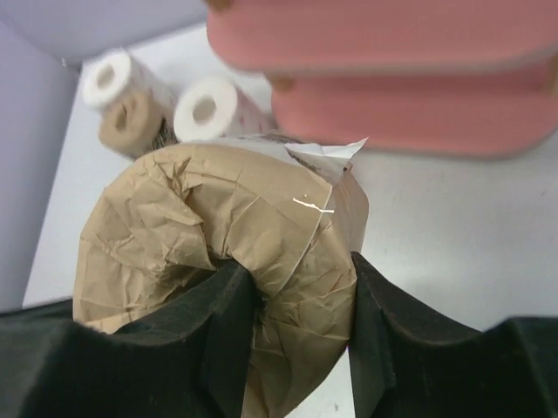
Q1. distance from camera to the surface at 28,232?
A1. 83 cm

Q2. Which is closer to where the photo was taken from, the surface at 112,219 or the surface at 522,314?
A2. the surface at 112,219

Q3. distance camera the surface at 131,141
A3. 58 cm

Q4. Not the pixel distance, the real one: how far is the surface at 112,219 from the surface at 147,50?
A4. 80 cm

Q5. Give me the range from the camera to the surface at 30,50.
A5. 87 cm

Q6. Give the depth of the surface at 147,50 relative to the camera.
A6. 83 cm

